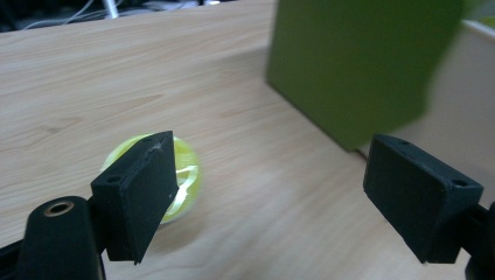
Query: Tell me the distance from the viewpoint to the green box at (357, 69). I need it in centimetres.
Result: around 17.8 centimetres
